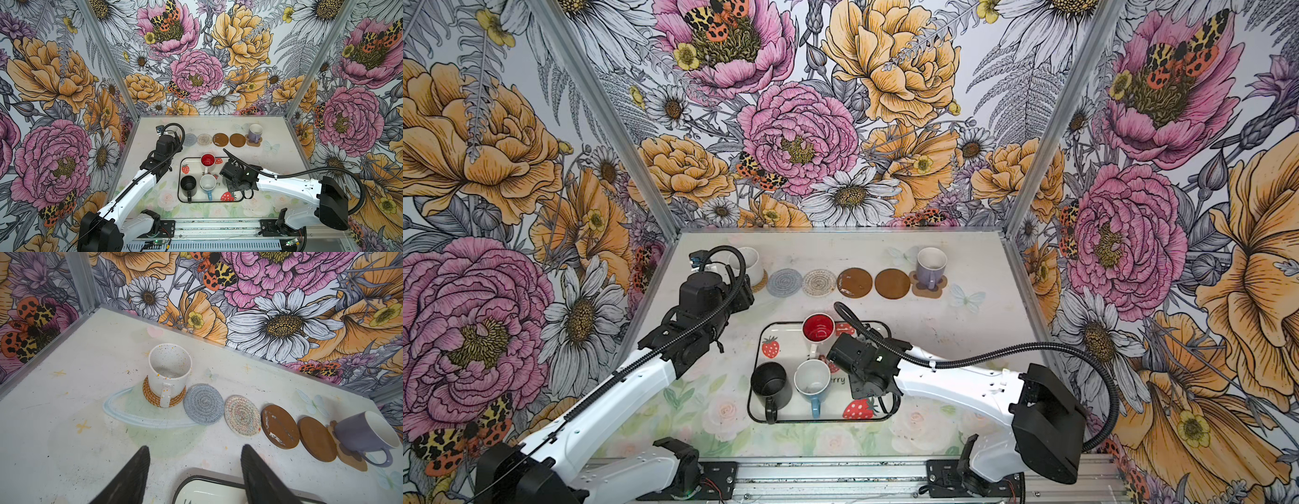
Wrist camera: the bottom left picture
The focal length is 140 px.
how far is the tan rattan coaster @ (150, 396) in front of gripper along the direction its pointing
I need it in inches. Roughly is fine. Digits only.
9
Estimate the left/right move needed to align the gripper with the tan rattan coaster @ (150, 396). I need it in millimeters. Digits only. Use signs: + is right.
-105
